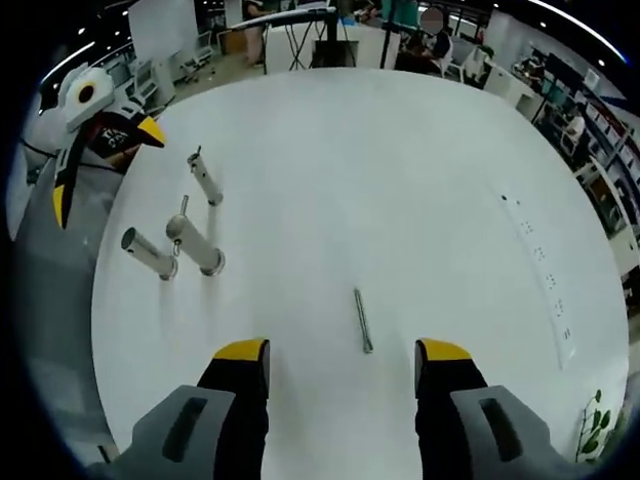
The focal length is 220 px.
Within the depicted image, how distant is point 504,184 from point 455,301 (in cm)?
22.8

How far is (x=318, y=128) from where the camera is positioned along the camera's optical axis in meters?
0.276

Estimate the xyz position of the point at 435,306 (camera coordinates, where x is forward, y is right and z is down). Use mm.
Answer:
(159, 97, 56)

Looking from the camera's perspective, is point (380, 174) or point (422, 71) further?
point (422, 71)

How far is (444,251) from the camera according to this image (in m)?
0.184

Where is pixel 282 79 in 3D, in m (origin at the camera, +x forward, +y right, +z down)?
(0.390, -0.090, -0.364)

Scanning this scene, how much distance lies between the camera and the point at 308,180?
22.6cm

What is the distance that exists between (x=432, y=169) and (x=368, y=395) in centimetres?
25.7

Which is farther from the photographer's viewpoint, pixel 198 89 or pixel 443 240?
pixel 198 89

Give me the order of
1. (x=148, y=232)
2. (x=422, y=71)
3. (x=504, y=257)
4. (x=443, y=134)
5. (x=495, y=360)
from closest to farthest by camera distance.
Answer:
(x=495, y=360)
(x=504, y=257)
(x=148, y=232)
(x=443, y=134)
(x=422, y=71)

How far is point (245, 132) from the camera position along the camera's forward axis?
0.912ft

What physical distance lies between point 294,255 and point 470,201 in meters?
0.214

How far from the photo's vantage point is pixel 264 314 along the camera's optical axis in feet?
0.525

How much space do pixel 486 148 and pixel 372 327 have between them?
0.372m

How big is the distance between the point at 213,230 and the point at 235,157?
10.9 centimetres

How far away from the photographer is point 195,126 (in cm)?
30.4

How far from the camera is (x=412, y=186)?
22.3cm

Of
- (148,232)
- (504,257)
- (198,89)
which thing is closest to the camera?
(504,257)

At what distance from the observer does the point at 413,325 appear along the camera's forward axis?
153 mm

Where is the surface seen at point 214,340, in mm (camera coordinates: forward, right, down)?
(148, -87, 80)

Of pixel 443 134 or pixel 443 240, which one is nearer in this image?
pixel 443 240

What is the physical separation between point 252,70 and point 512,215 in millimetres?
3631

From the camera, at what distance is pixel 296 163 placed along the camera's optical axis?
0.240 m
